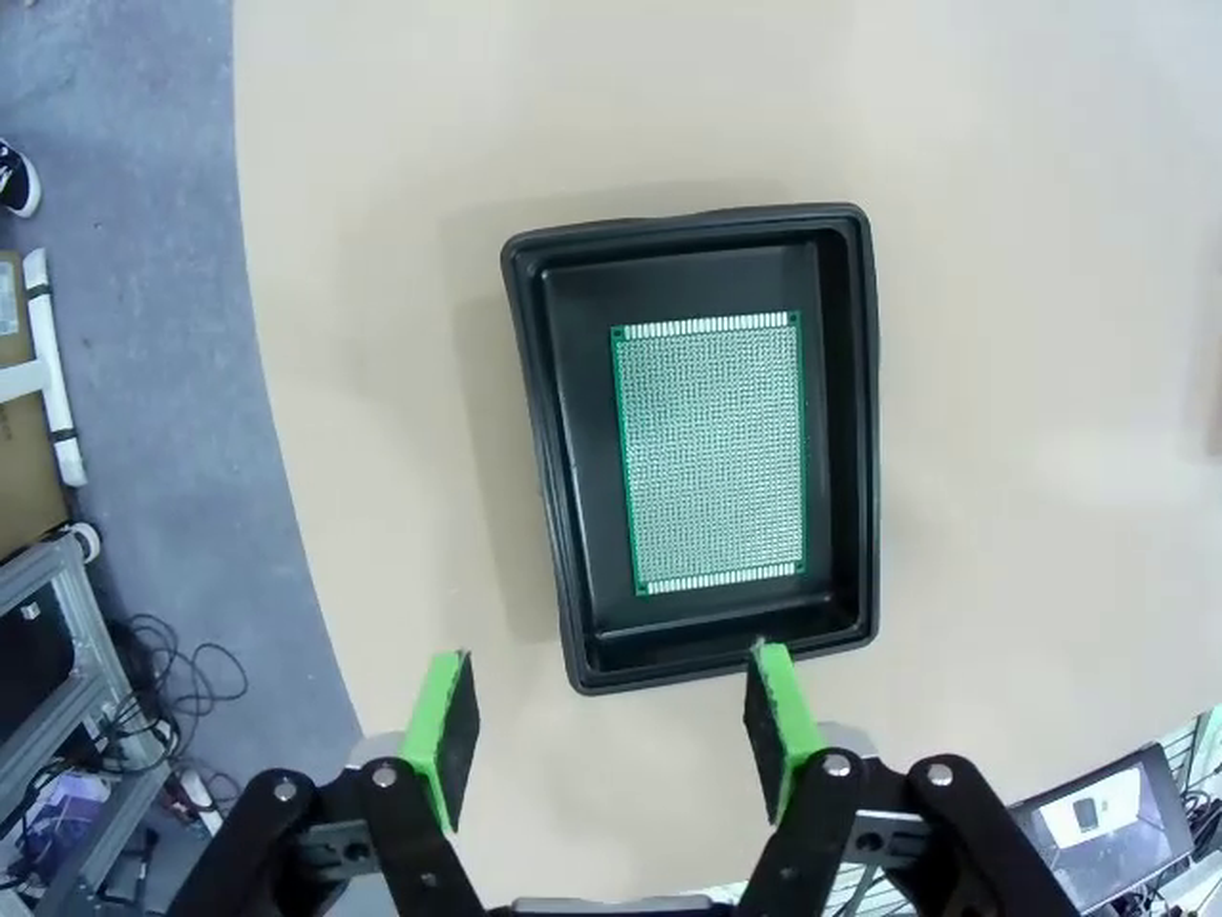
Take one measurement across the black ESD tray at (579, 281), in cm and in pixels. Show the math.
Real span ≈ 13.3 cm
Opposite edges: (539, 466), (876, 414)
Apparent span = √((876 − 539)² + (466 − 414)²) = 341 px
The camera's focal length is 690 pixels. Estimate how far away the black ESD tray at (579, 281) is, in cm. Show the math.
Depth = focal length × real span / apparent span = 690 × 13.3 / 341 = 26.9 cm
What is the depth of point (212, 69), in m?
0.920
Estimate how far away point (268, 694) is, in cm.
127.6
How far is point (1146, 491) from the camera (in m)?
0.317
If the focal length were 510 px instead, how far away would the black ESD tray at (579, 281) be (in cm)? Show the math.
Depth = focal length × real span / apparent span = 510 × 13.3 / 341 = 19.9 cm
